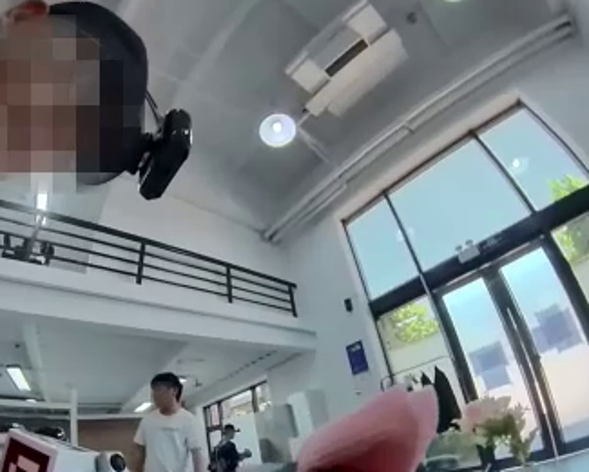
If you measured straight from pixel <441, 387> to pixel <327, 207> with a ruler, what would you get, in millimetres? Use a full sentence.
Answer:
In the real scene, pixel <441, 387> and pixel <327, 207> are separated by 3573 millimetres, point to point.
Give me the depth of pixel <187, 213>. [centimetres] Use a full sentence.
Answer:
Looking through the camera, pixel <187, 213> is about 458.5 centimetres away.
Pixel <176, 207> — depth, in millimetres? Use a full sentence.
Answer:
Pixel <176, 207> has a depth from the camera of 4518 millimetres.
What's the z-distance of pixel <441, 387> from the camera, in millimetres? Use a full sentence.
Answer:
Looking through the camera, pixel <441, 387> is about 2438 millimetres away.
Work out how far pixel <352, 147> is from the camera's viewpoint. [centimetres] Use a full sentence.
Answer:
The camera is separated from pixel <352, 147> by 487.0 centimetres.
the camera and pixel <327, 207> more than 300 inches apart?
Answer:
no
